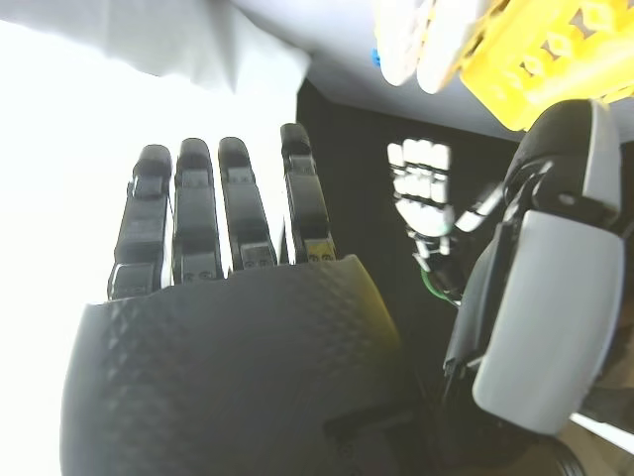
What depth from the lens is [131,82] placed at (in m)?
0.340

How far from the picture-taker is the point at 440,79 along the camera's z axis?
12.52 inches

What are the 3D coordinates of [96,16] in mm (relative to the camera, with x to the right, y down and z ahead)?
(-213, -230, 284)

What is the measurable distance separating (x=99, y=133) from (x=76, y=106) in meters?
0.034

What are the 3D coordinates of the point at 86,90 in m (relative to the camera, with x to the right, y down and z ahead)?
(-0.234, -0.166, 0.304)

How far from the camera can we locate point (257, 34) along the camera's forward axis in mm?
468

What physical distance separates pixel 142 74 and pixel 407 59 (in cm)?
29.3

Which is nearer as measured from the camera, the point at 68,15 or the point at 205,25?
the point at 68,15

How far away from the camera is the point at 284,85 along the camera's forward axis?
1.731ft

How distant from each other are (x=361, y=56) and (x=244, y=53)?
178 millimetres

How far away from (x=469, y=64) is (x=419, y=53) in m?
0.063

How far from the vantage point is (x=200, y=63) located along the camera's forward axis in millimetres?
415

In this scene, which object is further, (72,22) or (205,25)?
(205,25)

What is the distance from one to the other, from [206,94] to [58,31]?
0.647 feet

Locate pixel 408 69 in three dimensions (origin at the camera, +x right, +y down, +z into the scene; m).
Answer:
(0.098, -0.200, 0.334)

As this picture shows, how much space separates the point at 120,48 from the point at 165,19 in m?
0.072

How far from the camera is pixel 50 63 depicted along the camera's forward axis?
26.7cm

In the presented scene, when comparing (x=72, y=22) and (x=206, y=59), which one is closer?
(x=72, y=22)

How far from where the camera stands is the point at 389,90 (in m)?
0.601

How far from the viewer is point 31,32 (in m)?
0.246

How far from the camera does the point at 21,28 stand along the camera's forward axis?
23.9cm
